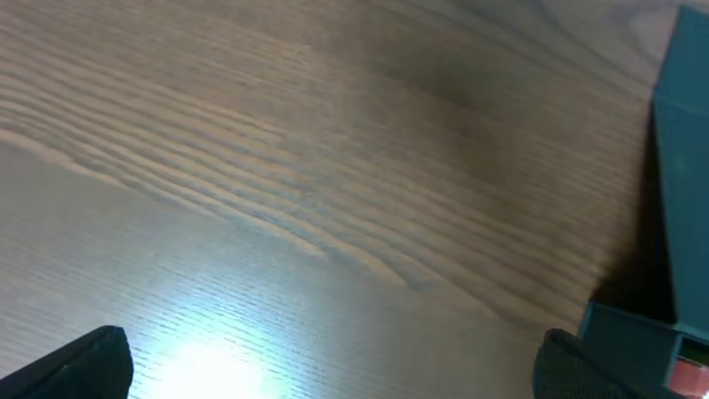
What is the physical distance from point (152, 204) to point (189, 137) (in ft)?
0.184

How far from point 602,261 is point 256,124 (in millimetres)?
281

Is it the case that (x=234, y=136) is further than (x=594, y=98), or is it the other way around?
(x=594, y=98)

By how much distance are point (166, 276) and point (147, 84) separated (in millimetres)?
143

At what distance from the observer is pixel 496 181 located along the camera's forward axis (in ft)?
1.115

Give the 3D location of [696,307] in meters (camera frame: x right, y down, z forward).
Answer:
(0.199, 0.063, 0.268)

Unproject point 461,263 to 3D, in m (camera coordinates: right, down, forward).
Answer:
(0.079, 0.048, 0.335)

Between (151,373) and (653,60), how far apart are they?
1.476 feet

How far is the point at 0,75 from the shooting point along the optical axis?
1.016ft

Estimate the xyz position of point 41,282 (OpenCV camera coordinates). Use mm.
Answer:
(-229, 61, 308)

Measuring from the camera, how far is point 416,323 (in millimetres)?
331

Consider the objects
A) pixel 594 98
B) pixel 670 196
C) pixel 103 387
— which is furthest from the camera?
pixel 594 98

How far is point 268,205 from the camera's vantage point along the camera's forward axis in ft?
1.063

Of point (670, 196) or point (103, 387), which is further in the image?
point (670, 196)

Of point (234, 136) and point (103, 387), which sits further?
point (234, 136)

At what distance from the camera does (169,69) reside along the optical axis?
32.1cm

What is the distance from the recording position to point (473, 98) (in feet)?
1.117

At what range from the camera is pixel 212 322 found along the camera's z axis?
1.042ft

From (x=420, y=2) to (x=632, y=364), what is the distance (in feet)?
0.941

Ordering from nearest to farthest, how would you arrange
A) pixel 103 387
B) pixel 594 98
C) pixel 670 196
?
1. pixel 103 387
2. pixel 670 196
3. pixel 594 98

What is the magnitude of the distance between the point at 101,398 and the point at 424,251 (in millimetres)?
270

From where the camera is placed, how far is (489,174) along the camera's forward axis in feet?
1.114

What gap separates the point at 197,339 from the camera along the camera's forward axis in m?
0.316
